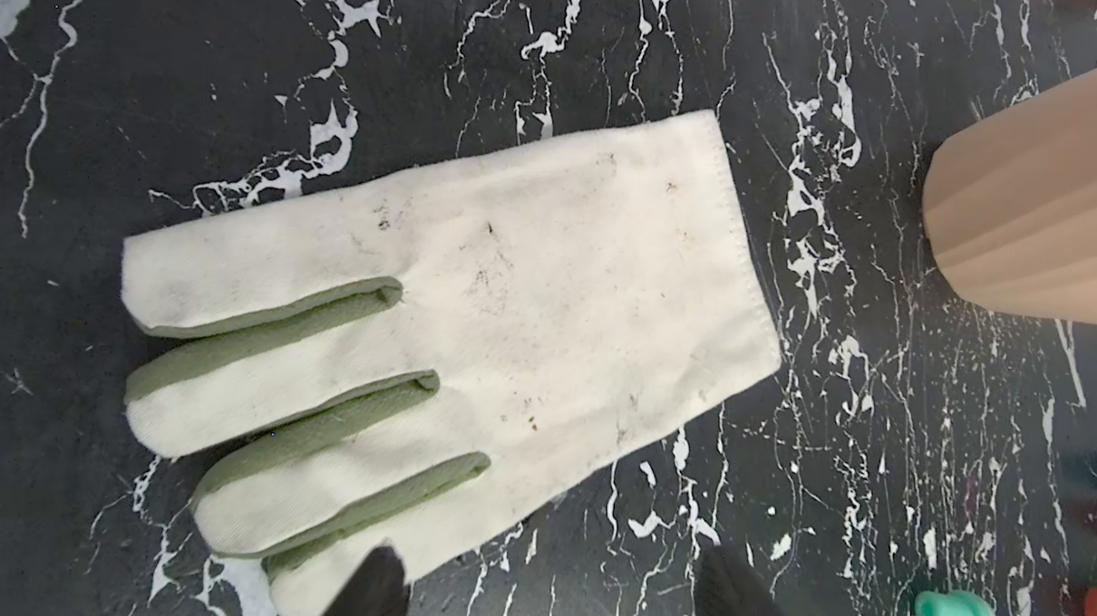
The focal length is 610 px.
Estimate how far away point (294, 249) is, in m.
0.21
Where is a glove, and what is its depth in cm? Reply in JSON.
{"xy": [460, 327], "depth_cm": 23.4}
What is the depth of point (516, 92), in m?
0.27
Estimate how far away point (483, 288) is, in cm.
24.0
